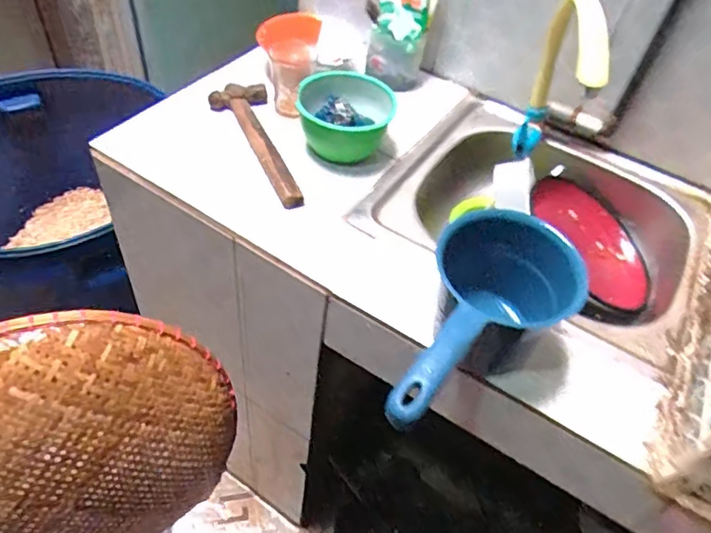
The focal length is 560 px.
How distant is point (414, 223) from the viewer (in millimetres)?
763

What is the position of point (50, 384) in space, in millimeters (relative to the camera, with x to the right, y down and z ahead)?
(-265, 103, 483)

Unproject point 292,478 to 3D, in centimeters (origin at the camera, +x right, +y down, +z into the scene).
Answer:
(-14.9, 49.7, 130.5)

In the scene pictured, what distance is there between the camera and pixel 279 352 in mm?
925

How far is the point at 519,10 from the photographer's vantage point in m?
0.791

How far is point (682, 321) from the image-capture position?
0.654 metres

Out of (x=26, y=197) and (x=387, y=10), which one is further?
(x=26, y=197)

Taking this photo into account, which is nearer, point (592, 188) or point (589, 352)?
point (589, 352)

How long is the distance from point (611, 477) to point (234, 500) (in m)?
0.984

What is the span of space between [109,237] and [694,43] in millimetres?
949

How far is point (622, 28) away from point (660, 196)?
0.252m

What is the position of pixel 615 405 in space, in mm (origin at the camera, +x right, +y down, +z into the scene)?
(268, 143, 572)

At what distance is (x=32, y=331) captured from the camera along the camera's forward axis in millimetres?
481

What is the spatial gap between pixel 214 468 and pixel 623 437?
0.447m

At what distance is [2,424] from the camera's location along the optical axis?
47.7 cm

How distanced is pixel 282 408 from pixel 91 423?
0.478 m

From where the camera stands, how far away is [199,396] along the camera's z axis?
0.583 meters

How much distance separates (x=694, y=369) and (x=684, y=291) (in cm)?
13.7

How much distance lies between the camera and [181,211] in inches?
29.25

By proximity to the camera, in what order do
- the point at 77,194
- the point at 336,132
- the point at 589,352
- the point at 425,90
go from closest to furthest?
the point at 589,352
the point at 336,132
the point at 425,90
the point at 77,194

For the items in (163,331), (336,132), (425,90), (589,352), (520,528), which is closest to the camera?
(163,331)

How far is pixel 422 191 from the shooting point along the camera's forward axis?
785 mm

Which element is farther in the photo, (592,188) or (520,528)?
(520,528)
